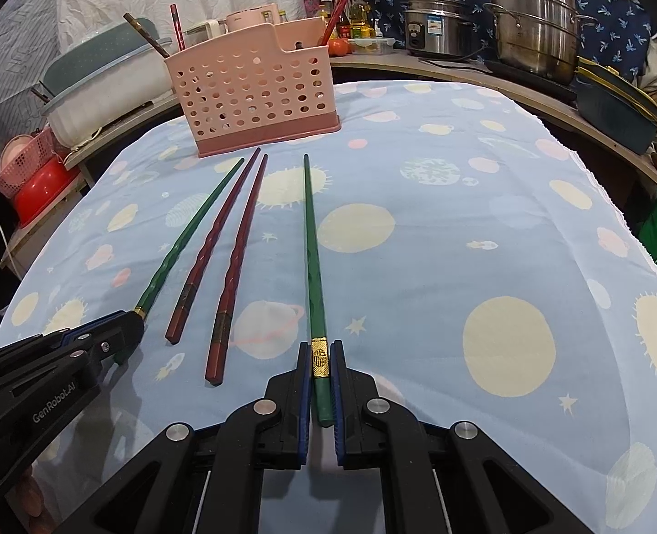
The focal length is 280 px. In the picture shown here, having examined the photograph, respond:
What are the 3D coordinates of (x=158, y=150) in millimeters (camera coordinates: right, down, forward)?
(-279, -197, 380)

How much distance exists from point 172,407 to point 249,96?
0.308 meters

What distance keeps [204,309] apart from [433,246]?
0.464 ft

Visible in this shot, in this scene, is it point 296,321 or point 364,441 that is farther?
point 296,321

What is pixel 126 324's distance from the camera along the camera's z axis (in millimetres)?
132

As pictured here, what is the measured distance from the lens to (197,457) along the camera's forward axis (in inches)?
2.16

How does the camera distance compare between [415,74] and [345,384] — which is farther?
[415,74]

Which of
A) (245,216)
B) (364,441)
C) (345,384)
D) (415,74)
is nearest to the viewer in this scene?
(364,441)

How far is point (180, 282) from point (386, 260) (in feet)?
0.445

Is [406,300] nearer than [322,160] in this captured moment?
Yes

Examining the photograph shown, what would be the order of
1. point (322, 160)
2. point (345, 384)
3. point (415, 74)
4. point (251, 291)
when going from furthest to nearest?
point (415, 74) > point (322, 160) > point (251, 291) > point (345, 384)

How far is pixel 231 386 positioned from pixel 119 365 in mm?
84

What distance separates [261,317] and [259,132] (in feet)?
0.814

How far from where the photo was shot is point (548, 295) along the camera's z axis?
0.404 feet

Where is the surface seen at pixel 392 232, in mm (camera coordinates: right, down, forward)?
(41, -22, 177)

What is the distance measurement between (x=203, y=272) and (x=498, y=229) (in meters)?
0.198

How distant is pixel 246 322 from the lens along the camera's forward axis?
147mm

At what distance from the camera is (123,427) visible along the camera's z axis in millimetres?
104

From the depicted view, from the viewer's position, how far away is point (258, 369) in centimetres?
12.7

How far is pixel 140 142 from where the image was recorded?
17.39 inches

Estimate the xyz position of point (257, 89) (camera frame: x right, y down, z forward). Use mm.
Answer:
(-77, -198, 264)

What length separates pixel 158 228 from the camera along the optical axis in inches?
8.92

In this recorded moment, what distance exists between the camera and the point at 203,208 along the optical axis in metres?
0.229
